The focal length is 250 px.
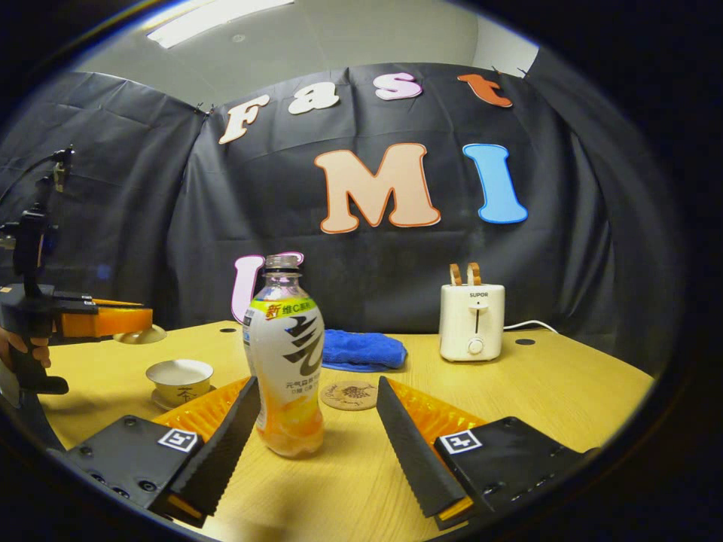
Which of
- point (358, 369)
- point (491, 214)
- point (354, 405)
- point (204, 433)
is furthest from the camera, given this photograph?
point (491, 214)

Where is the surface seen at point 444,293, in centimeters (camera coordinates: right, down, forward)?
(17.1, 5.0, 47.3)

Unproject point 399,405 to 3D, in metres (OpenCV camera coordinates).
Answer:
(0.022, 0.077, 0.105)

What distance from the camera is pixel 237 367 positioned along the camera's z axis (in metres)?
0.372

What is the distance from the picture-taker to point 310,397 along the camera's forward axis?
15.9cm

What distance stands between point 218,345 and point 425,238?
0.655m

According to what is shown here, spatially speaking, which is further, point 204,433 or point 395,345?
point 395,345

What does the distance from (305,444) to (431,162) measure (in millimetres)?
793

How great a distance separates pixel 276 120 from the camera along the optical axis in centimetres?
79.5

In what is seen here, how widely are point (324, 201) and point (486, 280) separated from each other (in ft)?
1.855

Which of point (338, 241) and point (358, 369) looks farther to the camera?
point (338, 241)

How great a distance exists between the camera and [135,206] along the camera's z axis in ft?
2.116

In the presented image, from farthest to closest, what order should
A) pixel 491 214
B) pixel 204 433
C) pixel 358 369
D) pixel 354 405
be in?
pixel 491 214
pixel 358 369
pixel 354 405
pixel 204 433

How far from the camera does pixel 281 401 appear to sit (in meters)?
0.144

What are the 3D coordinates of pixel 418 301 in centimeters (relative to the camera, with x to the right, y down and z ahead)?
(16.6, 9.8, 68.2)

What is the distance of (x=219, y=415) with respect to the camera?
0.263 feet

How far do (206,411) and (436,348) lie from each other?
51.3 centimetres

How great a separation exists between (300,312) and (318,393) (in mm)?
221

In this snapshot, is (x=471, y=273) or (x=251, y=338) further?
(x=471, y=273)

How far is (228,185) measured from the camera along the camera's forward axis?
87.9 cm

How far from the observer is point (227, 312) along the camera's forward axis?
83.0 centimetres

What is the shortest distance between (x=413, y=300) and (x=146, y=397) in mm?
676

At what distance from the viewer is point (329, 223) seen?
762 millimetres
